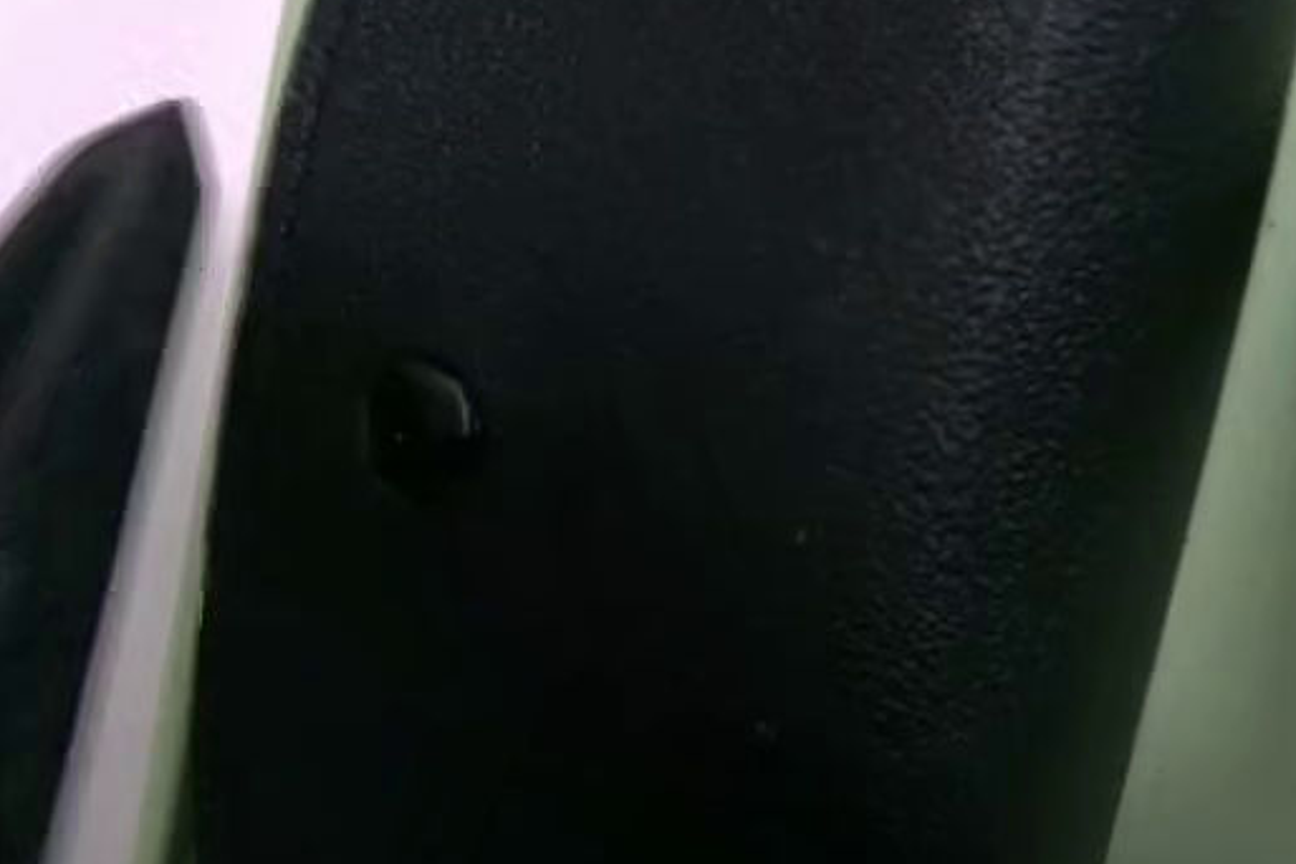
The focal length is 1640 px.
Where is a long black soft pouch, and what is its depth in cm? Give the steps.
Pixel: (792, 64)
Endpoints: (288, 83), (1241, 282)
Apparent span = √((1241 − 288)² + (282 − 83)²) = 974 px
Physical span ≈ 6.8 cm
Distance from the camera = focal length × physical span ÷ apparent span = 1640 × 6.8 ÷ 974 = 11.4 cm
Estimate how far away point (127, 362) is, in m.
0.10
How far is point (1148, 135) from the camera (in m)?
0.10
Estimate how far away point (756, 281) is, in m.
0.11
